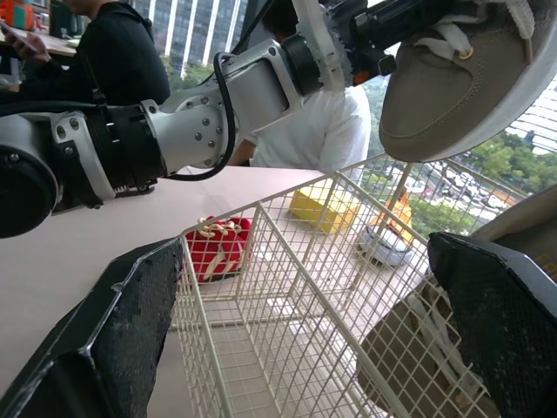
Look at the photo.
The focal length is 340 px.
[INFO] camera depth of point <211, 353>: 6.3 in.
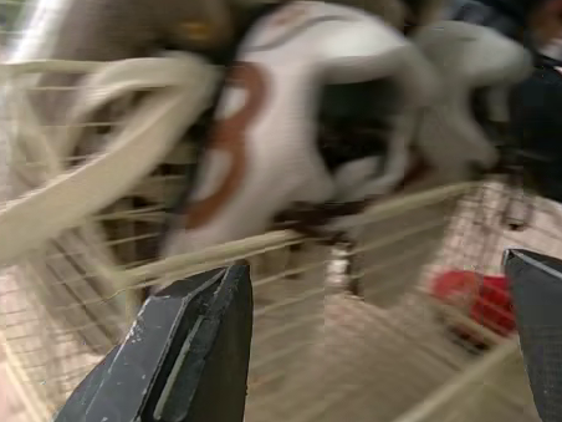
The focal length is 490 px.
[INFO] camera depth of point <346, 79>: 6.3 in.
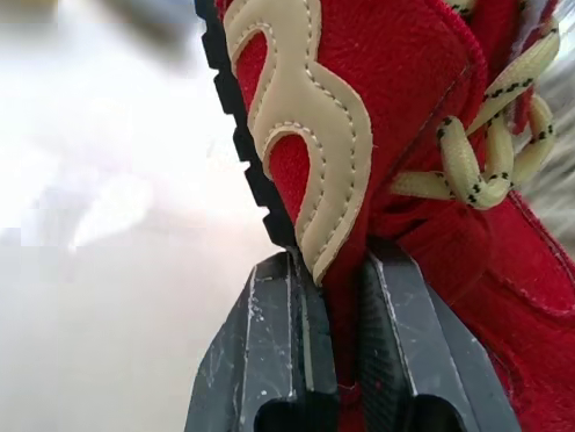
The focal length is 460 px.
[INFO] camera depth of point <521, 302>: 4.0 in.
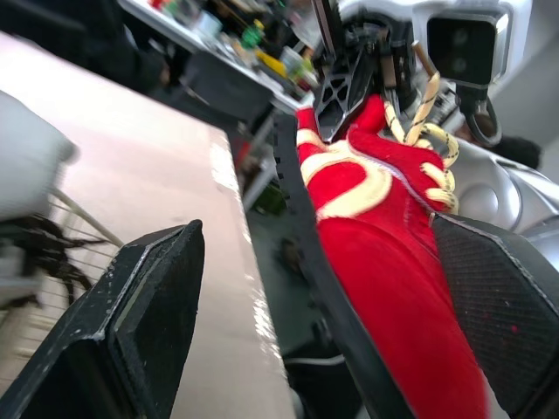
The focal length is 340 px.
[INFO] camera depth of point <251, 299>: 16.5 in.
